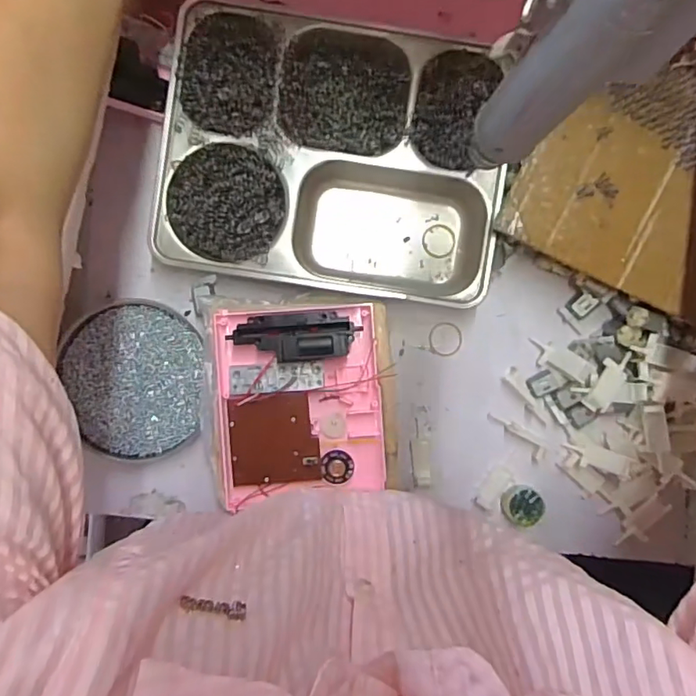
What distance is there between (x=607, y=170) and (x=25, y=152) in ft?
1.312

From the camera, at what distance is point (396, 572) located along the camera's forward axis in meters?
0.305

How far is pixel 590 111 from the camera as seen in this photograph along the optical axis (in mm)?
431

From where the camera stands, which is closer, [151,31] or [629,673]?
[629,673]

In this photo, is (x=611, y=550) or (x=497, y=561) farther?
(x=611, y=550)

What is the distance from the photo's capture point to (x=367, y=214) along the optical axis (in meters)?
0.486

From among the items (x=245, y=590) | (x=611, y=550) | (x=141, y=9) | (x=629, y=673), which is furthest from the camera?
(x=611, y=550)

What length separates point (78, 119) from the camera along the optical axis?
0.269m

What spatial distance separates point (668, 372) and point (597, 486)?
117 millimetres

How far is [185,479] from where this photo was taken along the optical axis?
49.0 cm

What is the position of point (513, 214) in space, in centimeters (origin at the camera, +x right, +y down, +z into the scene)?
(13.0, -10.5, 43.5)

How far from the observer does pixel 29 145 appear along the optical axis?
245 mm

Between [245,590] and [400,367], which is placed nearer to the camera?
[245,590]

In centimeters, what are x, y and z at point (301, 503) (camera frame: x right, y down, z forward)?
(-2.9, 9.7, 34.0)

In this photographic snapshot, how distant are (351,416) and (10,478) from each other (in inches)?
11.96

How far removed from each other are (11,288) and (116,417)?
26.0 cm

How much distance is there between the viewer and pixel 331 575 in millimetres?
291

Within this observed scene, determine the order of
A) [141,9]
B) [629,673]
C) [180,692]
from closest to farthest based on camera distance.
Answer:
[180,692] → [629,673] → [141,9]

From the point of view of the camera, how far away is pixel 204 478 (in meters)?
0.489

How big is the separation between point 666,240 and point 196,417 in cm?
41.2

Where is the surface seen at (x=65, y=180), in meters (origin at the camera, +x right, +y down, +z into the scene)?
(-0.138, -0.082, 0.264)

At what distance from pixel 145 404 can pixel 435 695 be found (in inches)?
13.99

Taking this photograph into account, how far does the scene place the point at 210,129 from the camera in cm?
44.3
